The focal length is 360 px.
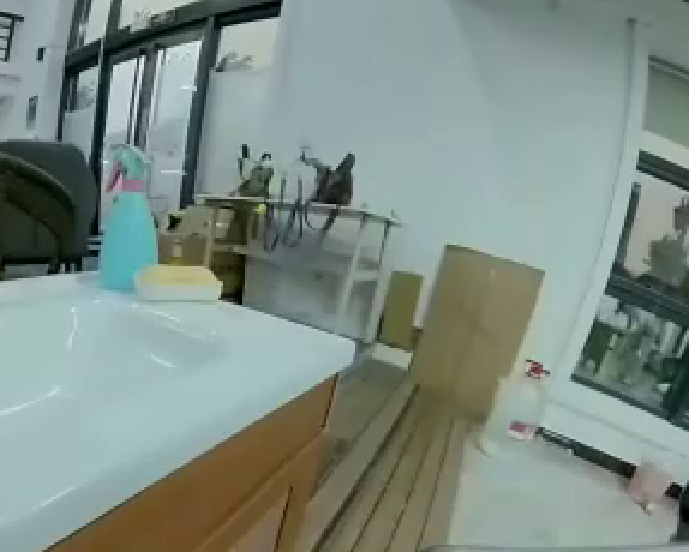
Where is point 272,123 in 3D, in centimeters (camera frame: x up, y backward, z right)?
(114.5, -273.2, -49.3)

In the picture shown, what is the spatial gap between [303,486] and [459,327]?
6.736ft

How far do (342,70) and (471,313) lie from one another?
1823 mm

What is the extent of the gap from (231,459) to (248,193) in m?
1.972

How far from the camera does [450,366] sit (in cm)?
226.3

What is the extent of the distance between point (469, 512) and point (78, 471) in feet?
4.872

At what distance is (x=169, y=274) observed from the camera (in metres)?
0.417

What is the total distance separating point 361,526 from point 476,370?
1.511 m

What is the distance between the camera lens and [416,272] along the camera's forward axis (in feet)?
7.859

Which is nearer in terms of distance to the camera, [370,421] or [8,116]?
[370,421]

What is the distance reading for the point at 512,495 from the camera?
1394mm

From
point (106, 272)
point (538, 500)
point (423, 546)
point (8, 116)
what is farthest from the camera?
point (8, 116)

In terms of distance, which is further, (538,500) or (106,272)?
(538,500)

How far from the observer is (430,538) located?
93.7 cm

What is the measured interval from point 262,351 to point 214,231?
216.5cm

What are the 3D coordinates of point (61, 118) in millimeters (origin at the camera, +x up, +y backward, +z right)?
(2357, -4020, -3494)

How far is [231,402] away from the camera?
20.7 centimetres

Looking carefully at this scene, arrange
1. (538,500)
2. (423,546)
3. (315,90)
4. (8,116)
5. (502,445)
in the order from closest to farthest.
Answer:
(423,546) < (538,500) < (502,445) < (315,90) < (8,116)

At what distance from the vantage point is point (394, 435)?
5.078ft

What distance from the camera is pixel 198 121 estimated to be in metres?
3.299

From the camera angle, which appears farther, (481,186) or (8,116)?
(8,116)

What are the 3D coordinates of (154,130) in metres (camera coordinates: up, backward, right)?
(1.595, -3.509, -1.836)

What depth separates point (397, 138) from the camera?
2.442 metres
